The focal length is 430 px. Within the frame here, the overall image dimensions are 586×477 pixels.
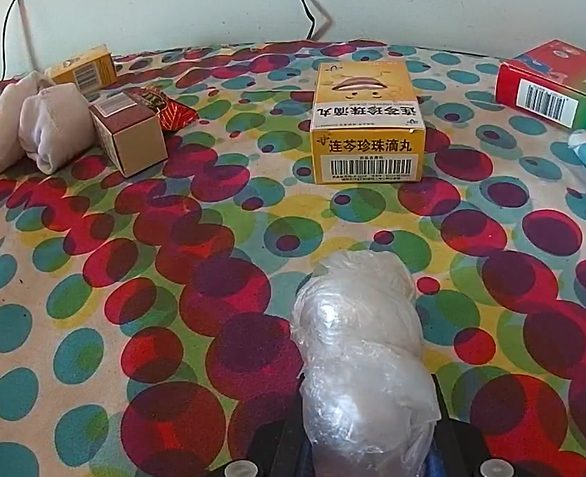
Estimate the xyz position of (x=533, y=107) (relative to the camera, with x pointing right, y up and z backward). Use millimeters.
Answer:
(148, 87, -235)

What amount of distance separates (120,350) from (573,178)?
8.92 inches

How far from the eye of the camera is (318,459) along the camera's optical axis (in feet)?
0.297

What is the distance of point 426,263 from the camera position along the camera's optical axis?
16.1 cm

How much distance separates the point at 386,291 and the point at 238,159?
0.456 ft

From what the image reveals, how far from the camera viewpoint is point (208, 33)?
1.275ft

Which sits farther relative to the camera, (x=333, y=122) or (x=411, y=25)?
(x=411, y=25)

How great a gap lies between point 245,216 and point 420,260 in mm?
79

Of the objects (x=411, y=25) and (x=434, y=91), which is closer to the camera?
(x=434, y=91)

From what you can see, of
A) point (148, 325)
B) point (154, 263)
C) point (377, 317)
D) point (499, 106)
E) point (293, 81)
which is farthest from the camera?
point (293, 81)

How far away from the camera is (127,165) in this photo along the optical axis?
0.226 metres

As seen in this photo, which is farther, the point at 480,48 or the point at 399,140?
the point at 480,48

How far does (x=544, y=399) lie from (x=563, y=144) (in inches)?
6.73

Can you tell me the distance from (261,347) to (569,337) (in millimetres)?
109

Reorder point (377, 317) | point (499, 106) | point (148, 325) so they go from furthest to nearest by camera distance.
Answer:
point (499, 106), point (148, 325), point (377, 317)

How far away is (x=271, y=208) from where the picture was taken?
0.639 ft

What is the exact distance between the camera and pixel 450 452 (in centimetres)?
7.6

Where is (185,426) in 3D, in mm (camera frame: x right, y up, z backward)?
(-36, -58, -124)

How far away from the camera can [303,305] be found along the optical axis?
117 mm

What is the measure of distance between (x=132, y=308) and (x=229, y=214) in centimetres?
6.1

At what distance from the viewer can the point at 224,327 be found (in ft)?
0.493

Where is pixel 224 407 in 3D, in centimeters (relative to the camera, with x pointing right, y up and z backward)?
(-2.3, -5.2, -12.8)

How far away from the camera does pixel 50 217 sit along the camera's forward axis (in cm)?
21.4
